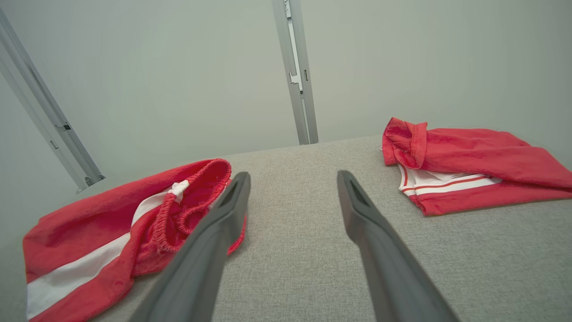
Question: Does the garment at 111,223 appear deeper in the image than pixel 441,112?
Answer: No

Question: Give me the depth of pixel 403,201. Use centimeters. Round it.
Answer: The camera is 29 centimeters from pixel 403,201.

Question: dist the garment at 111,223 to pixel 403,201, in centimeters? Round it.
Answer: They're about 37 centimeters apart.

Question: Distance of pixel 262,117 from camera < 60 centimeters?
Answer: No

